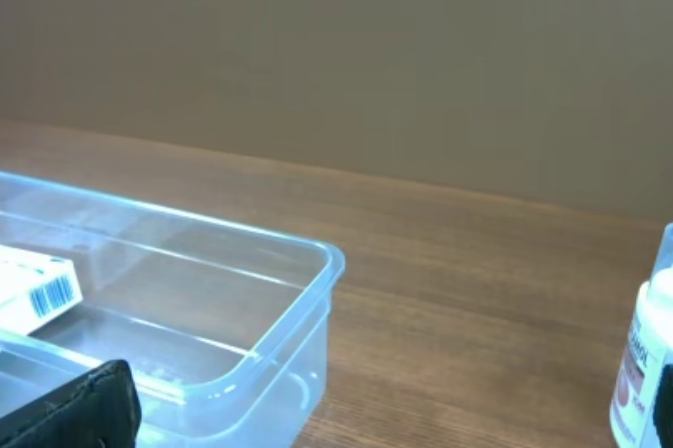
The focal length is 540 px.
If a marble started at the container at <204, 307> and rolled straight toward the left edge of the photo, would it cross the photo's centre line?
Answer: No.
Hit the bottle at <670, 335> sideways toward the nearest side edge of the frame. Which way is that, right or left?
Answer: Right.
